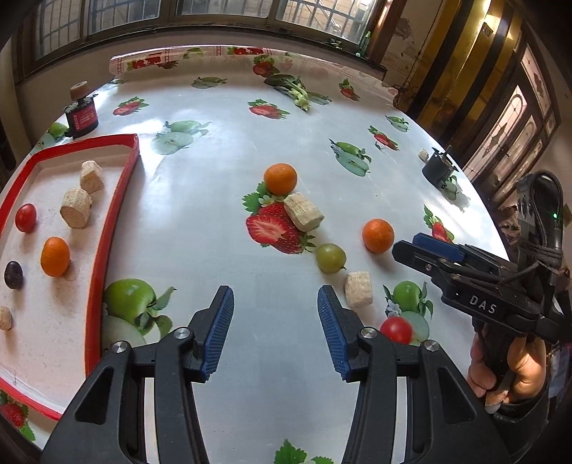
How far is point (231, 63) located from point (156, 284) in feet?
1.826

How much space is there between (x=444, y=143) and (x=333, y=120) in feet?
4.255

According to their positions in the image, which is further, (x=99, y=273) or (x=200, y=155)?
(x=200, y=155)

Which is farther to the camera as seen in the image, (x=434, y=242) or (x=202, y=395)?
(x=434, y=242)

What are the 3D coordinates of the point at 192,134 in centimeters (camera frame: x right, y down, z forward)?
(-11.5, -14.1, 27.2)

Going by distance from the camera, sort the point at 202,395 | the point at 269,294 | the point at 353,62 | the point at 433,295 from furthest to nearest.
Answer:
the point at 353,62, the point at 433,295, the point at 269,294, the point at 202,395

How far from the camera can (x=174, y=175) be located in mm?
223

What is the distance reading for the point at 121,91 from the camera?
1.109 ft

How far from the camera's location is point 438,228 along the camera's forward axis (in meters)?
0.282

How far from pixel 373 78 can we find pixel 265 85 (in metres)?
0.373

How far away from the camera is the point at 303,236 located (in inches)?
8.40

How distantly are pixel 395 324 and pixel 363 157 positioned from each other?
0.911 ft

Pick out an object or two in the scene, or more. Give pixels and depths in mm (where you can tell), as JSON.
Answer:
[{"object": "red tray", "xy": [111, 214], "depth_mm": 150}, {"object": "red-labelled jar", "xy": [81, 116]}, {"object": "small cork block", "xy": [358, 288], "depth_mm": 169}, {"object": "dark plum", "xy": [13, 274]}, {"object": "tomato", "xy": [26, 217]}]

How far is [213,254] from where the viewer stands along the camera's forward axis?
0.594 feet

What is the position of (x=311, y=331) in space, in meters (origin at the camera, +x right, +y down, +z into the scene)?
(0.029, 0.077, 0.161)

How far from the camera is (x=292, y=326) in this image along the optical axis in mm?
161

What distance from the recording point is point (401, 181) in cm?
32.6

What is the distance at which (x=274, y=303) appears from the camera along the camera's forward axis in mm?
169
